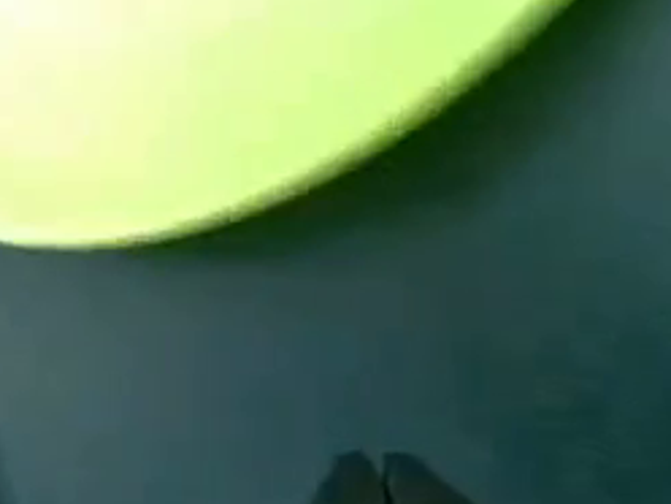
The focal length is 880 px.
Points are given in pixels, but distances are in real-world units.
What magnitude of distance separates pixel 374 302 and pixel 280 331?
2.1cm

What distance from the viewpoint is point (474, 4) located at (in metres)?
0.136

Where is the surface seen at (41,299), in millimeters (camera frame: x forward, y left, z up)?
(197, 68, -11)

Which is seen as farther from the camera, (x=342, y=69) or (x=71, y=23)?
(x=71, y=23)

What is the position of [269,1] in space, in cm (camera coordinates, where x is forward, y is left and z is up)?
(15.8, 1.2, 4.3)

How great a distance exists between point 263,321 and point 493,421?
49 millimetres

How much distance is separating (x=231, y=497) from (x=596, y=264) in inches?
3.25

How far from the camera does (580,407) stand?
144 millimetres

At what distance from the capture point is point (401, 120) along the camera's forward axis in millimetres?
139

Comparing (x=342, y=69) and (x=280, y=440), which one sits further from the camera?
(x=280, y=440)

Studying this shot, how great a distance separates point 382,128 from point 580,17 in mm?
39

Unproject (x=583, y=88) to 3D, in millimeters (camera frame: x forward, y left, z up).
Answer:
(149, -40, 26)

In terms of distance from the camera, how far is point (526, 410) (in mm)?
148

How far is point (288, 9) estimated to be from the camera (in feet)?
0.509

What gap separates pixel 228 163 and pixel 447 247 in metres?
0.041

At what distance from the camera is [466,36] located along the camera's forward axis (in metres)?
0.136

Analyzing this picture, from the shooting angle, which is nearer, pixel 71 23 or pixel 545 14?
pixel 545 14

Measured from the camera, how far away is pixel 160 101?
16.3 centimetres

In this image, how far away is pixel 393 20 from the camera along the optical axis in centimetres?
14.3

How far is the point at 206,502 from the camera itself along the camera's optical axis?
17.2 cm
